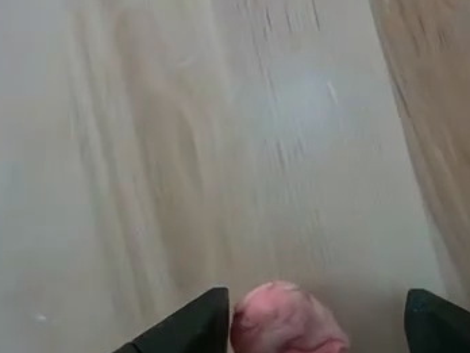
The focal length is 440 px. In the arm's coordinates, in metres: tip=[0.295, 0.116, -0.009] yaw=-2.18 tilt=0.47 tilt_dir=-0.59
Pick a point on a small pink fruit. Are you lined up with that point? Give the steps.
Small pink fruit: pixel (289, 338)
Spot straight below the gripper: (327, 311)
Offset right in the picture ≈ -0.009 m
Offset up in the picture ≈ -0.005 m
Picture right, in the arm's axes = (cos(yaw), sin(yaw)) = (cos(-2.18), sin(-2.18)) = (-0.572, -0.820)
Picture up, in the arm's axes = (-sin(yaw), cos(yaw)) = (0.820, -0.572)
Move = offset right × picture right + offset up × picture up = -0.009 × (-0.572, -0.820) + (-0.005) × (0.820, -0.572) = (0.001, 0.010) m
New position = tip + move = (0.295, 0.116) + (0.001, 0.010) = (0.296, 0.126) m
Length of the move = √(0.001² + 0.010²) = 0.010 m
Lined up (within 0.02 m)? 0.010 < 0.02, so yes
